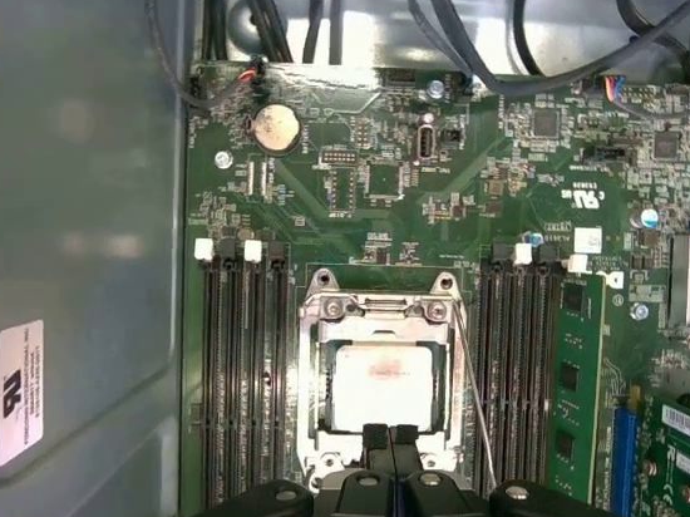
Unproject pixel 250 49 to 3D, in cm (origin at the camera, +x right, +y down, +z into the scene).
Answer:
(-4.5, -10.0, 23.8)

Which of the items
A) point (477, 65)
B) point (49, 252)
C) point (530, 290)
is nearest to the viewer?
point (49, 252)

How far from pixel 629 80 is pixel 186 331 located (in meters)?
0.243

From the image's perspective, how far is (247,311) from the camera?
22.5 centimetres

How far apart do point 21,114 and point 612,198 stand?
0.228 meters

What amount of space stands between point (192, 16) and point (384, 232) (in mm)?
131

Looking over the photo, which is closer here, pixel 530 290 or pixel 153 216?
pixel 153 216

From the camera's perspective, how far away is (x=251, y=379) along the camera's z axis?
0.739 feet

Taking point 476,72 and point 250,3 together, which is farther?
point 250,3

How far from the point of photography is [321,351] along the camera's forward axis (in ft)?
0.731

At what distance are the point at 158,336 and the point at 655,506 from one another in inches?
8.62

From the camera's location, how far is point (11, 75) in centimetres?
10.8

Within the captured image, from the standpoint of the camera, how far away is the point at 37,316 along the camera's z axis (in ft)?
0.401

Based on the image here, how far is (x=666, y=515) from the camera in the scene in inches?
7.77

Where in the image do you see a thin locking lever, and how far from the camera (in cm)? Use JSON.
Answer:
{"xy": [477, 399], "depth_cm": 22.5}

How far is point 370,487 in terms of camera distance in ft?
0.362

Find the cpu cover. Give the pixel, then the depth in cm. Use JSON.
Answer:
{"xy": [319, 380], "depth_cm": 22.3}

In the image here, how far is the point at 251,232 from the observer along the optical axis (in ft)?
0.735

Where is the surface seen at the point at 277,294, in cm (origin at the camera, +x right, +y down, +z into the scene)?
(-3.0, 1.6, 22.3)
